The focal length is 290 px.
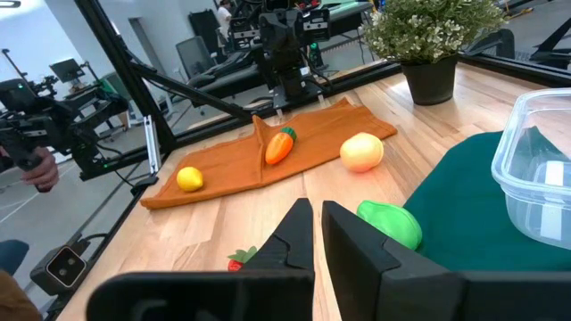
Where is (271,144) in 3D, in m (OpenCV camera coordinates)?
(-0.021, -0.032, 0.511)

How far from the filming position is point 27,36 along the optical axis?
3748mm

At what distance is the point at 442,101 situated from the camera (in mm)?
499

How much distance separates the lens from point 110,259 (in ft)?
1.41

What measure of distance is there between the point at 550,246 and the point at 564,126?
21.9cm

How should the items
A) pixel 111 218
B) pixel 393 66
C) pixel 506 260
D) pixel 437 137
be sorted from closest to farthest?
pixel 506 260 < pixel 437 137 < pixel 111 218 < pixel 393 66

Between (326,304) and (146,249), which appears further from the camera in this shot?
(146,249)

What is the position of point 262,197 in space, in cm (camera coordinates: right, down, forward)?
(-3.1, 5.1, 43.4)

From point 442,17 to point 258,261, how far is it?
18.09 inches

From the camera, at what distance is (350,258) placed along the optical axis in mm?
73

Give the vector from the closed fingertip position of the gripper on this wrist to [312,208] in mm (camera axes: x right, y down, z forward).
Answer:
(-1, -3, -12)

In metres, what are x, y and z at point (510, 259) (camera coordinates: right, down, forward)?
(0.178, 0.075, 0.225)

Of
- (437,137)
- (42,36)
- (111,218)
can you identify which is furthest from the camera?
(42,36)

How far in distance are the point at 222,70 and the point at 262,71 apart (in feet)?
0.66

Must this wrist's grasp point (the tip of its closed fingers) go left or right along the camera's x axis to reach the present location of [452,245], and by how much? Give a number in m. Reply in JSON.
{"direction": "right", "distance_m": 0.137}

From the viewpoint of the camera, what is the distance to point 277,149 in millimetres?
499

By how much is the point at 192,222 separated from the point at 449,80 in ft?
1.55

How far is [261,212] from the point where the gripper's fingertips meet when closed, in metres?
0.30

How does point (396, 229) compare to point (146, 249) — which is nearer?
point (396, 229)

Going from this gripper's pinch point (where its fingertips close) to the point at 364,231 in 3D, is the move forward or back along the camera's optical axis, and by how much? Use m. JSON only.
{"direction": "back", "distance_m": 0.030}

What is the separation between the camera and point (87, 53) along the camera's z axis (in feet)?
13.49

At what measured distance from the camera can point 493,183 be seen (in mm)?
296

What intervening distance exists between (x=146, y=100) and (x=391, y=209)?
2.168 ft

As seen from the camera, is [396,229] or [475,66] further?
[475,66]

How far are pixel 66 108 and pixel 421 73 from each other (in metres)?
0.82

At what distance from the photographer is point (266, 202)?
41.9 centimetres

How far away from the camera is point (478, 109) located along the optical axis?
0.44m
